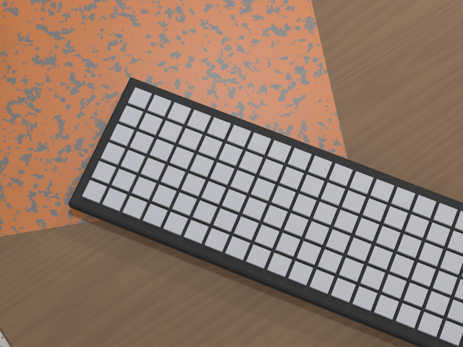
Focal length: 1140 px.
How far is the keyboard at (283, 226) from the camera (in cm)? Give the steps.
Actual span ≈ 13.1 cm
Edge pixels: (261, 284), (316, 147)
Span in the image = √((316 - 261)² + (284 - 147)²) = 148 px
Distance from the camera = focal length · actual span / span in the image = 1140 · 13.1 / 148 = 100.9 cm
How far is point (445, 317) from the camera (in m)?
0.939
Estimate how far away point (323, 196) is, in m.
0.974
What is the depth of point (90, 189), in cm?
97.8
